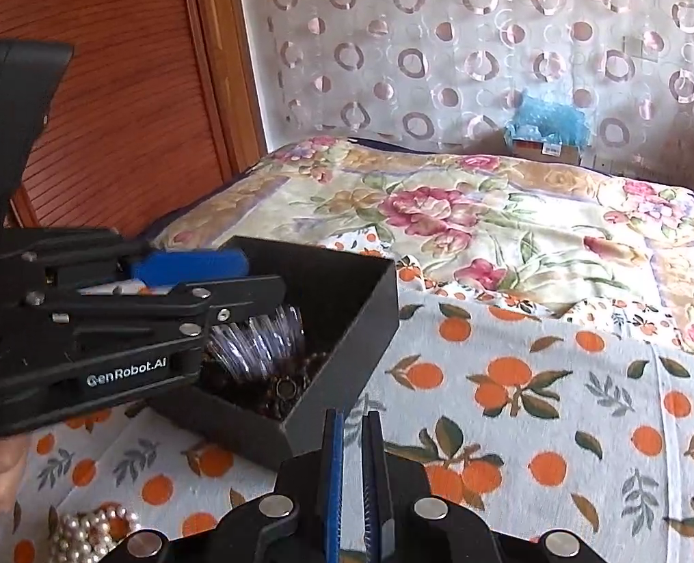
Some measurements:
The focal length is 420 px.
nearest to cam (the spot at (372, 405)|the spot at (443, 163)): spot at (372, 405)
sensor-to-spot at (336, 39) distance (cm): 184.5
the spot at (258, 293) depth from viewpoint (cm): 17.8
the spot at (281, 561) depth from viewpoint (cm): 6.5
sensor-to-spot at (638, 484) distance (cm): 16.2
depth reading for the spot at (61, 365) (cm): 8.7
